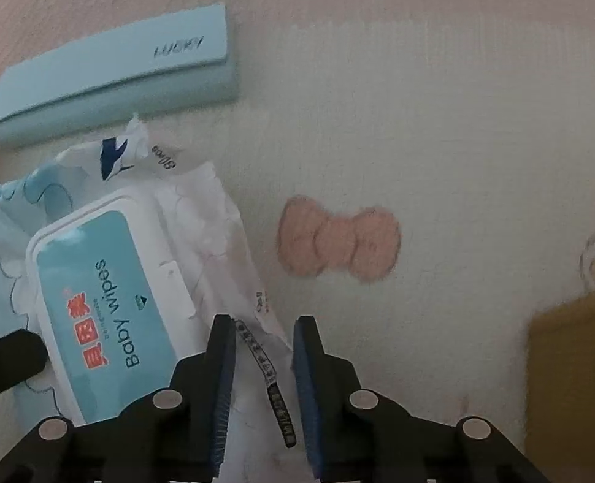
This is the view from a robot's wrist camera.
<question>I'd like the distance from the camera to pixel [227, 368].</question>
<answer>0.105 meters</answer>
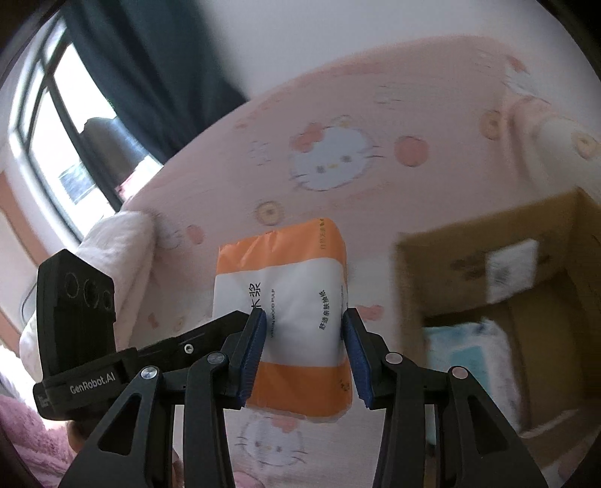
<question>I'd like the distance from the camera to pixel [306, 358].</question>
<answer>0.110 meters</answer>
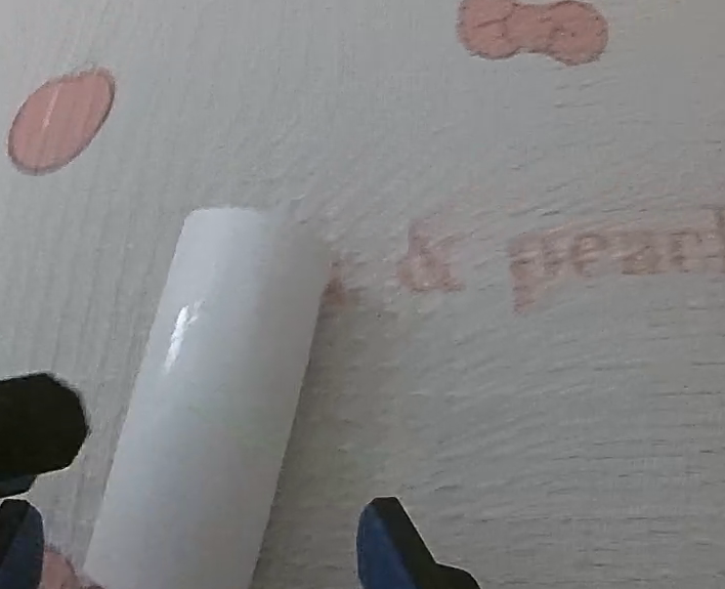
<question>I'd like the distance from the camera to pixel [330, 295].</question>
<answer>0.186 meters</answer>
